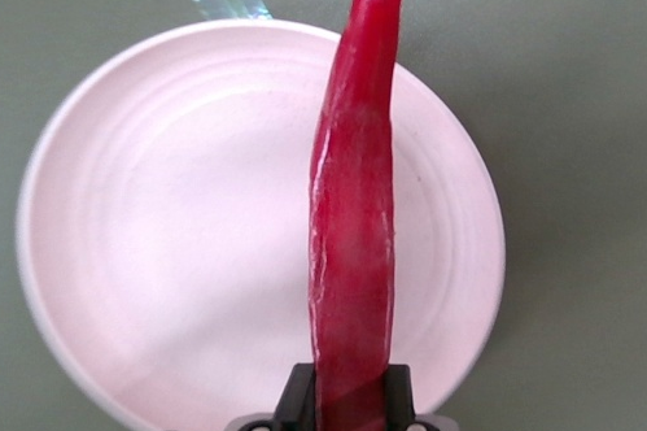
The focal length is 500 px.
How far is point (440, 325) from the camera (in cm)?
24.0
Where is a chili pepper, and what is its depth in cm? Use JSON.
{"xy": [353, 201], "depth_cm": 13.6}
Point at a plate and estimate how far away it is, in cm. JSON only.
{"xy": [162, 212], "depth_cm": 22.5}
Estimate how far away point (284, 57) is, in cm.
20.4
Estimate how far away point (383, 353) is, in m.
0.145
